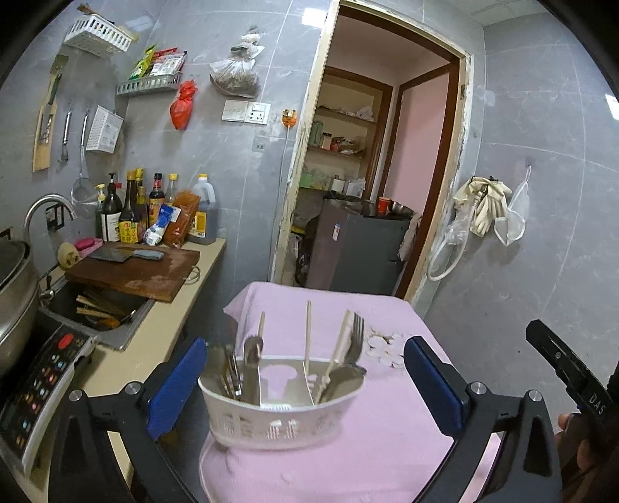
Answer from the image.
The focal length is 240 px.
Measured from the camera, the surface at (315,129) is 74.3 in away.
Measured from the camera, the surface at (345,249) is 54.5 in away.
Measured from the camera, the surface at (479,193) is 30.6 in away.
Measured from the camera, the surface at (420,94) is 51.9 in away.
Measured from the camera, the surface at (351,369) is 10.0 in away.
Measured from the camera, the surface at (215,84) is 23.1 in away.
